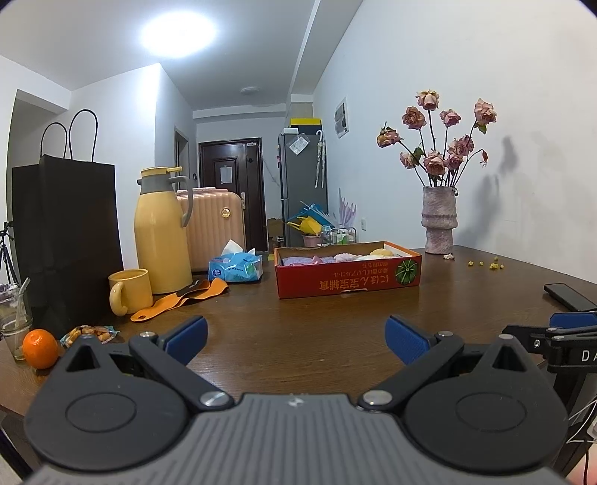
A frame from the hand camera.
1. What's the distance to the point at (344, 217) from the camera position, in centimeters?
273.7 centimeters from the camera.
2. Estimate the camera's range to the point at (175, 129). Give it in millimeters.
About 3368 millimeters.
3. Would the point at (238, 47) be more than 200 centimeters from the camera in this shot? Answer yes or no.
Yes.
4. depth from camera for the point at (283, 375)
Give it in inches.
That's 12.1 inches.
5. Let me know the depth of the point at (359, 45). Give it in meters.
The camera is 1.781 meters from the point at (359, 45).
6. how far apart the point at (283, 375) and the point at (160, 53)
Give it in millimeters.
Roughly 3328 millimeters in a straight line.
